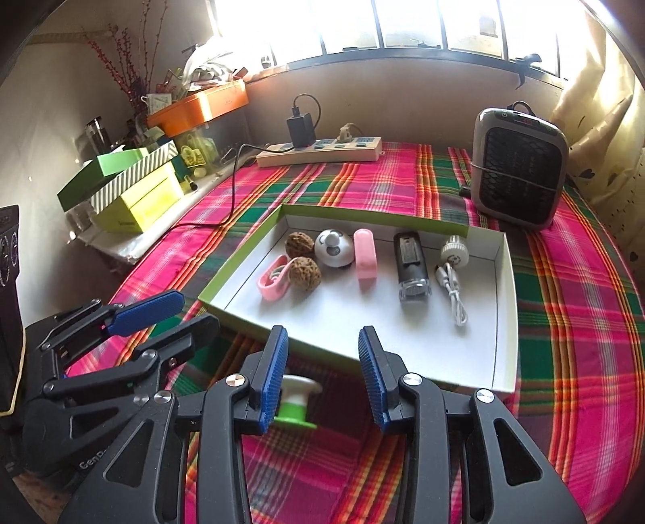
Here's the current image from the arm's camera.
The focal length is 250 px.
Q: Measure longest side of the pink clip at (274, 281).
A: about 1.5 inches
Q: How wide is the pink clip at (274, 281) from the gripper's point of view?
A: about 1.1 inches
Q: please estimate depth for the white round gadget at (455, 252)
A: about 7.5 inches
Q: So how far away from us is the pink clip at (274, 281) in this picture?
A: about 8.6 inches
